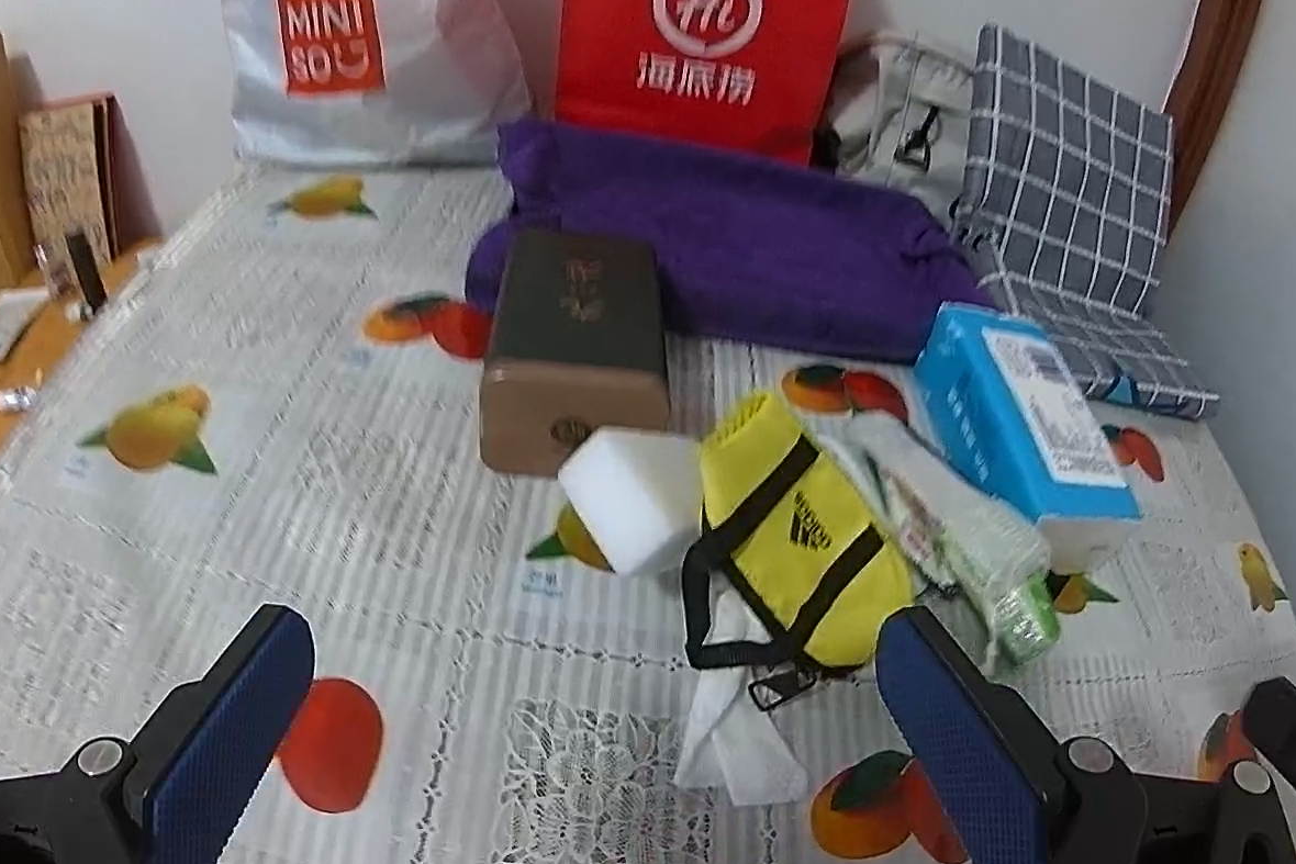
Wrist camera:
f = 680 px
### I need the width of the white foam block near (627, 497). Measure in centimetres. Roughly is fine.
Approximately 5 centimetres.

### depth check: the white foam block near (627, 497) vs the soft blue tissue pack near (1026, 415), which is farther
The soft blue tissue pack.

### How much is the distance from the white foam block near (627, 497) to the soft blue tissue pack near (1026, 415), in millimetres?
Approximately 228 millimetres.

